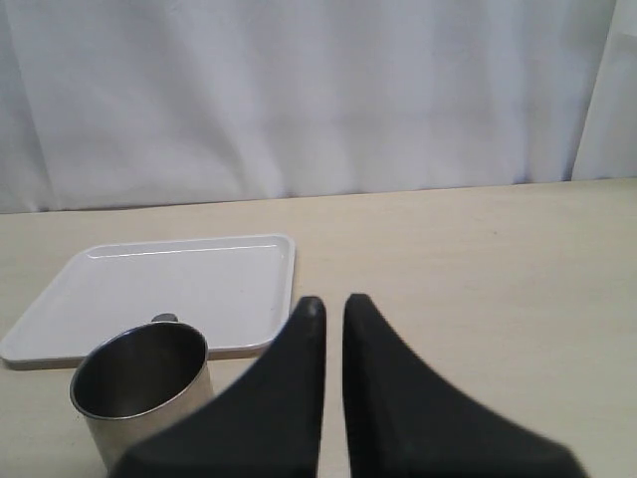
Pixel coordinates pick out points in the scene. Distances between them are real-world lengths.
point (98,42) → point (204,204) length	25.7 cm
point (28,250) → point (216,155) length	27.5 cm
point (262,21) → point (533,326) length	46.3 cm
